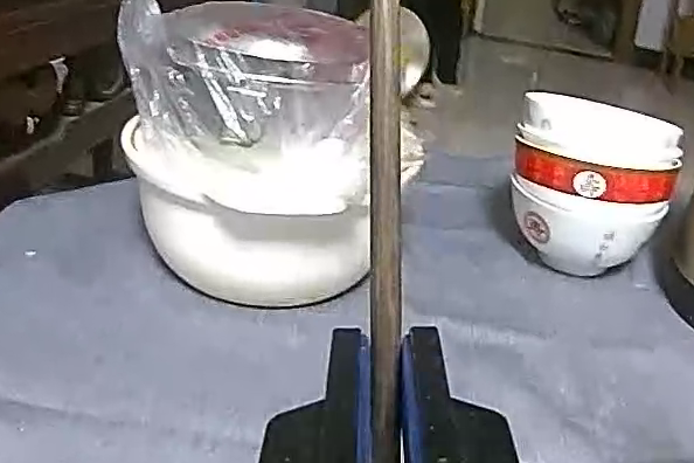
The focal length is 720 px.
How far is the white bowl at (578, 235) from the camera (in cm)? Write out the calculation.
Real span: about 8.8 cm
Edges: (516, 220), (644, 243)
Span in the image = sqrt((644 - 516)^2 + (243 - 220)^2) = 130 px
Distance from the camera = focal length * real span / span in the image = 720 * 8.8 / 130 = 48.7 cm
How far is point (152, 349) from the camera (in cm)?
35.2
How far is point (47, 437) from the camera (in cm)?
27.8
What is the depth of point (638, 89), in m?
3.774
